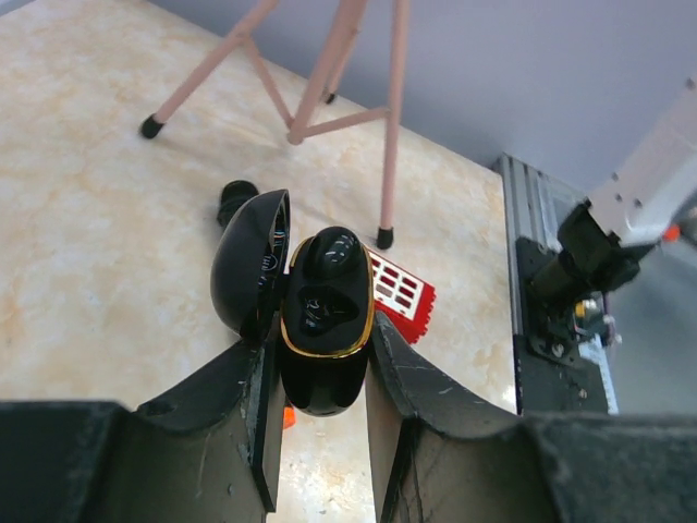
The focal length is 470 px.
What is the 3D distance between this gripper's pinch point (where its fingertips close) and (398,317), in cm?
31.4

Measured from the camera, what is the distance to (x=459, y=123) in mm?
806

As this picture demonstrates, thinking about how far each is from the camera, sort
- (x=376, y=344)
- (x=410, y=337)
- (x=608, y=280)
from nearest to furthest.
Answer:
(x=376, y=344), (x=410, y=337), (x=608, y=280)

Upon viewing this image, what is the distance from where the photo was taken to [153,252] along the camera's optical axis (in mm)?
425

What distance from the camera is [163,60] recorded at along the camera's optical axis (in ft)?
2.020

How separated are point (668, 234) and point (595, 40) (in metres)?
0.394

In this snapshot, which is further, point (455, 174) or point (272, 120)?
point (455, 174)

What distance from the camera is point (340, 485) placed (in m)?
0.365

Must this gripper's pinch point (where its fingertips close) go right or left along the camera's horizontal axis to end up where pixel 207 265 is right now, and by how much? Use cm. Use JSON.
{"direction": "left", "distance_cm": 12.6}

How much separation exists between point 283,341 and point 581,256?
0.490 meters

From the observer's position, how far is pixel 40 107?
0.476 meters

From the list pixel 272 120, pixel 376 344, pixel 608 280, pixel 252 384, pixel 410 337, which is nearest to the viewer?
pixel 252 384

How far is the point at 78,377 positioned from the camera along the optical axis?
33.3cm

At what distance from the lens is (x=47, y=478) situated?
0.030 m

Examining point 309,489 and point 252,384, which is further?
point 309,489

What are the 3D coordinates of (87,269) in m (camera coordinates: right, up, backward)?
(-0.223, -0.007, -0.388)

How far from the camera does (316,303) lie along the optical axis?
0.373 ft

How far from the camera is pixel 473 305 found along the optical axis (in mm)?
558

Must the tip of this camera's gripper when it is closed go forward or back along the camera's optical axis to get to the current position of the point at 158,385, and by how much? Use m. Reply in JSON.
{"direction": "forward", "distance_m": 0.205}

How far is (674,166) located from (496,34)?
386 millimetres

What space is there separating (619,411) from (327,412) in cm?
53.9

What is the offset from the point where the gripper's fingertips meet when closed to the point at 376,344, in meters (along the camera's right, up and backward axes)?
(0.014, 0.000, 0.039)

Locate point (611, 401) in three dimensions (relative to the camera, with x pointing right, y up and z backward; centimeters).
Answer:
(29.7, -15.8, -54.5)

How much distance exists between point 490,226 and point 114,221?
48.8cm

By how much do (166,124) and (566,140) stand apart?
63.1 centimetres

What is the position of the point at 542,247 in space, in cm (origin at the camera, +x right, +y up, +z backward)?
(27.5, 1.9, -68.1)
